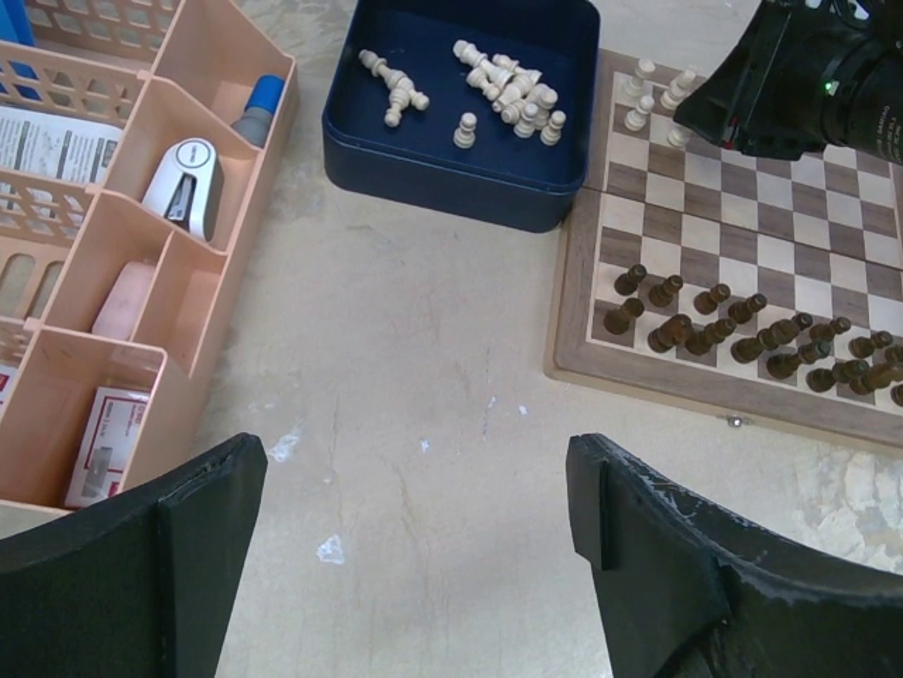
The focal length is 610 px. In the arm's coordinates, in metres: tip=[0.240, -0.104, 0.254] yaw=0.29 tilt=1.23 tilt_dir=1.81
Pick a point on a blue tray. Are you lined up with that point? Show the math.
Blue tray: pixel (505, 182)
Where the gripper would land, going straight down: (380, 535)
Gap right in the image ≈ 0.070 m
Gap up in the image ≈ 0.223 m
Image right, in the arm's axes = (cos(yaw), sin(yaw)) = (cos(0.29), sin(0.29)) = (0.958, 0.286)
Image up, in the arm's axes = (-sin(yaw), cos(yaw)) = (-0.286, 0.958)
Move = gap right × image right + gap up × image up = 0.070 × (0.958, 0.286) + 0.223 × (-0.286, 0.958) = (0.003, 0.234) m
Goal = tip + move = (0.240, -0.104) + (0.003, 0.234) = (0.243, 0.130) m
Length of the move = √(0.003² + 0.234²) = 0.234 m
Lined up (within 0.02 m)? 0.234 ≥ 0.02, so no
